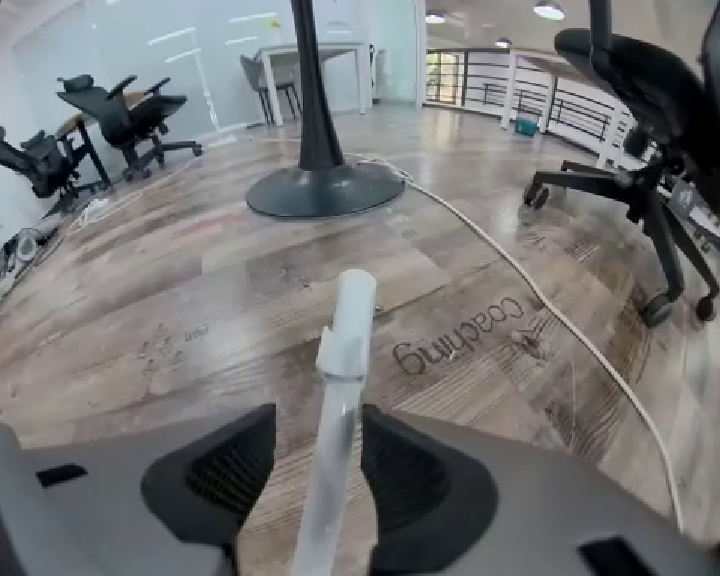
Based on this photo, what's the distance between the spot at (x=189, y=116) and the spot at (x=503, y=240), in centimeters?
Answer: Approximately 317.3 centimeters.
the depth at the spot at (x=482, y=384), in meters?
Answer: It's roughly 0.212 meters from the lens.
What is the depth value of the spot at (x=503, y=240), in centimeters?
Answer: About 39.2 centimeters from the camera.
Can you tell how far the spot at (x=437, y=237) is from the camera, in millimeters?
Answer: 390 millimeters.
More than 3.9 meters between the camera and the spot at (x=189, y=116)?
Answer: no
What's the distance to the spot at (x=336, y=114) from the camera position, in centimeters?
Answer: Around 209.3 centimeters.
